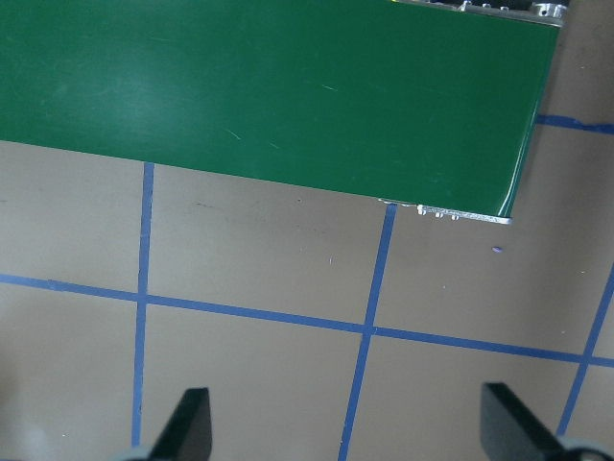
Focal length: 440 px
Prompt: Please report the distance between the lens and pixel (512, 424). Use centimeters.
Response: 12 centimeters

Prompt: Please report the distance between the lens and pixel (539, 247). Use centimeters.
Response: 44 centimeters

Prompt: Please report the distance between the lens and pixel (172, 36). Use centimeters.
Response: 34 centimeters

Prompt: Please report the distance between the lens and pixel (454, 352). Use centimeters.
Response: 47 centimeters

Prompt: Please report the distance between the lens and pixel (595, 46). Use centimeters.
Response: 39 centimeters

